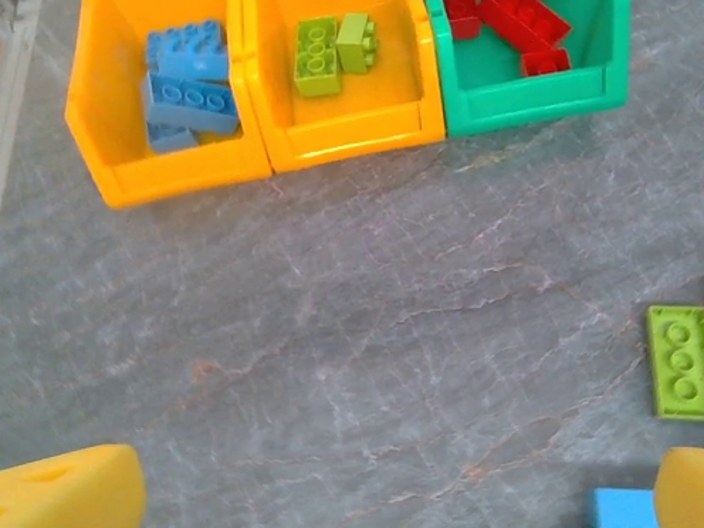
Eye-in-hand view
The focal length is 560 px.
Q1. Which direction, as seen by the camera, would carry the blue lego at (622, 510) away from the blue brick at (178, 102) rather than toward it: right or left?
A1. Right

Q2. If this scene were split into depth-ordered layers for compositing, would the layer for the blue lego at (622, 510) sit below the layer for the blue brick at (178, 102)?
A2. No

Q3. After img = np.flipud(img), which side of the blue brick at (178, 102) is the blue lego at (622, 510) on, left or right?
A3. Right

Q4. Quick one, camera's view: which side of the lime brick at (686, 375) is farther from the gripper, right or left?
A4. Right

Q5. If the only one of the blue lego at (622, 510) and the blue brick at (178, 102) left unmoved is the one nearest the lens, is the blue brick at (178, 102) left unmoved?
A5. No

